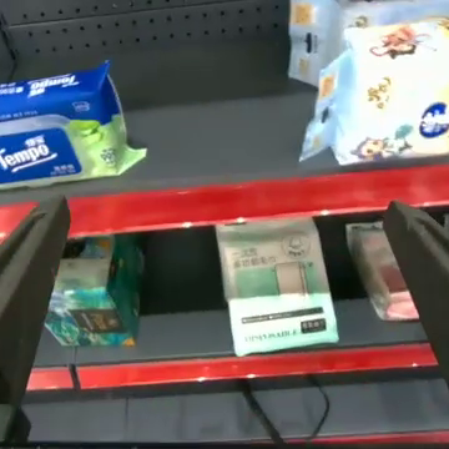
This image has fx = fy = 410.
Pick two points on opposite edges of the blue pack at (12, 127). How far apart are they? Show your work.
Actual span ≈ 9.7 cm
Edges: (7, 84), (21, 187)
Span in the image = sqrt((21 - 7)^2 + (187 - 84)^2) = 104 px
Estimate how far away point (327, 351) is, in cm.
68.6
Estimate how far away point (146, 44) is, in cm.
57.6
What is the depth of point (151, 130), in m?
0.46
